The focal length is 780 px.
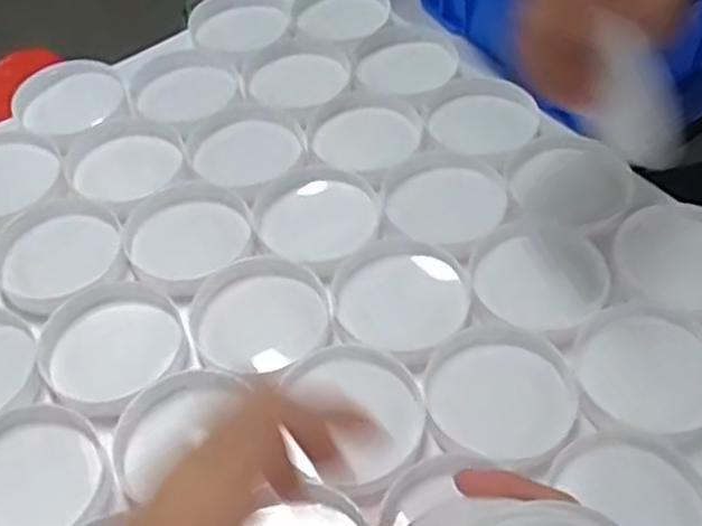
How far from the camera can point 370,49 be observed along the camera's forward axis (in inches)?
24.03

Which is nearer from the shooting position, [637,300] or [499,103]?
[637,300]

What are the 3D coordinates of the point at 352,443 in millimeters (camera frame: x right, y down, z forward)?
(1, 91, 390)

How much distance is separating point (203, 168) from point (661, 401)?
0.315 meters

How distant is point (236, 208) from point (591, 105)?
0.225m

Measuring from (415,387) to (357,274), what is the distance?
0.274 feet

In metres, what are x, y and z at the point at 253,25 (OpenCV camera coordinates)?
(-0.076, -0.186, 0.610)

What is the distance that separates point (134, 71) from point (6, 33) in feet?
7.411

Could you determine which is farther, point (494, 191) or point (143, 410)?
point (494, 191)

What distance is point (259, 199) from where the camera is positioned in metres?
0.487

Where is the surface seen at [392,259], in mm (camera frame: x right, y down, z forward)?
(24, -2, 455)

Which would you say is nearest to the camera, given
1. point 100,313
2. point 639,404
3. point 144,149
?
point 639,404

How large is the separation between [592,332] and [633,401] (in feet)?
0.140

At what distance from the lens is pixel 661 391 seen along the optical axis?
1.310 ft

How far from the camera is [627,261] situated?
1.469ft

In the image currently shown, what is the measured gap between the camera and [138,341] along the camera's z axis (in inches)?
17.24

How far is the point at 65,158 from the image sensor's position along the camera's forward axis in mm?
517

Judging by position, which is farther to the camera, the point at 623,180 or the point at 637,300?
the point at 623,180

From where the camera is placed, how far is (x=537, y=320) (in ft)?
1.448

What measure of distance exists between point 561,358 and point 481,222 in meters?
0.107

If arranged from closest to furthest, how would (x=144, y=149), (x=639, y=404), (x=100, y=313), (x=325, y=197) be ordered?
(x=639, y=404), (x=100, y=313), (x=325, y=197), (x=144, y=149)

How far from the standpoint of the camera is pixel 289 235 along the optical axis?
0.480 m

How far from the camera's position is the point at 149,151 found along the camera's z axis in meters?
0.552
